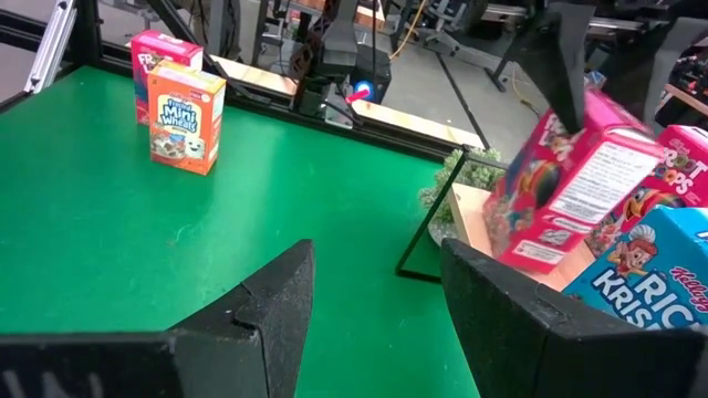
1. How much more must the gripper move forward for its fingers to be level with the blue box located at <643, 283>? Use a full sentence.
The approach-axis offset between the TCP and the blue box located at <643, 283> is 0.037 m.
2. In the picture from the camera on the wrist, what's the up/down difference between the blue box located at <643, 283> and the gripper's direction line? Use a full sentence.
In the tool frame, the up-or-down offset from the tool line to the blue box located at <643, 283> is 0.033 m down.
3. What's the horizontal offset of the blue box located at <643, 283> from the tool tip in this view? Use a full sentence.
In the left-right direction, the blue box located at <643, 283> is displaced from the claw by 0.115 m to the right.
